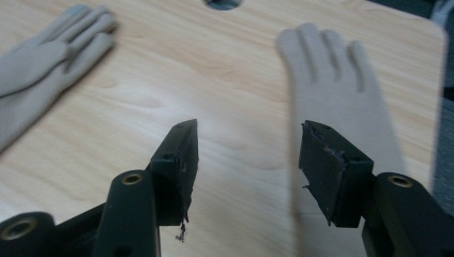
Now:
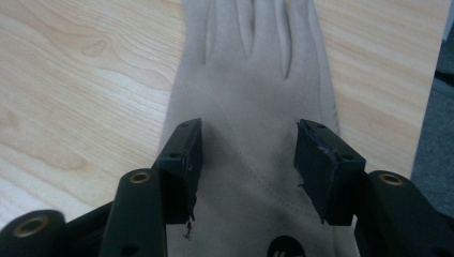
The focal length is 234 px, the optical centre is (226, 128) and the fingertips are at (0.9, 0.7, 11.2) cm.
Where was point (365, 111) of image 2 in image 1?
[402, 112]
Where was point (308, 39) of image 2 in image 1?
[368, 70]
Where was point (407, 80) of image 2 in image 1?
[423, 93]
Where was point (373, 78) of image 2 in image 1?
[403, 92]
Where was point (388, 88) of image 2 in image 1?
[412, 98]
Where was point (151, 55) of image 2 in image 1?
[264, 80]
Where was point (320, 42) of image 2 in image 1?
[373, 72]
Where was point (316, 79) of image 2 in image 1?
[376, 93]
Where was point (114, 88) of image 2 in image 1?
[247, 100]
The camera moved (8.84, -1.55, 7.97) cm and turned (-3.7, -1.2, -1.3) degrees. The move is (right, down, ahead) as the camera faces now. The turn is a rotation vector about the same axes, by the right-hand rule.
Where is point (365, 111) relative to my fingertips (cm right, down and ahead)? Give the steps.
Same point in image 1: (402, 112)
Lens distortion: small
Without the rotation = (402, 112) rotated by (3.7, 1.2, 1.3) degrees = (411, 101)
Shift in x = 411 - 365 = 46 px
Pixels from centre = 411 - 226 = 185 px
Depth = (focal length * move right - pixels from centre * move ahead) / shift = (234 * 8.84 - 185 * 7.97) / 46 = (2068.56 - 1474.45) / 46 = 594.11 / 46 = 12.9 cm
Right of the camera = (x - centre x) * depth / focal length = (365 - 226) * 12.9 / 234 = 7.7 cm
Down from the camera = (y - centre y) * depth / focal length = (111 - 128) * 12.9 / 234 = -0.9 cm
Offset = (right, down, depth) - fingertips = (7.7, -0.9, 12.9) - (0.9, 0.7, 11.2) = (6.8, -1.6, 1.7) cm
Between the fingers? no
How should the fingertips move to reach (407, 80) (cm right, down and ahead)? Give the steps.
Same point in image 1: (423, 93)
Lens distortion: small
Without the rotation = (423, 93) rotated by (3.7, 1.2, 1.3) degrees = (435, 81)
Shift in x = 435 - 407 = 28 px
Pixels from centre = 435 - 226 = 209 px
Depth = (focal length * move right - pixels from centre * move ahead) / shift = (234 * 8.84 - 209 * 7.97) / 28 = (2068.56 - 1665.73) / 28 = 402.83 / 28 = 14.4 cm
Right of the camera = (x - centre x) * depth / focal length = (407 - 226) * 14.4 / 234 = 11.1 cm
Down from the camera = (y - centre y) * depth / focal length = (80 - 128) * 14.4 / 234 = -3.0 cm
Offset = (right, down, depth) - fingertips = (11.1, -3.0, 14.4) - (0.9, 0.7, 11.2) = (10.2, -3.7, 3.2) cm
Between the fingers? no
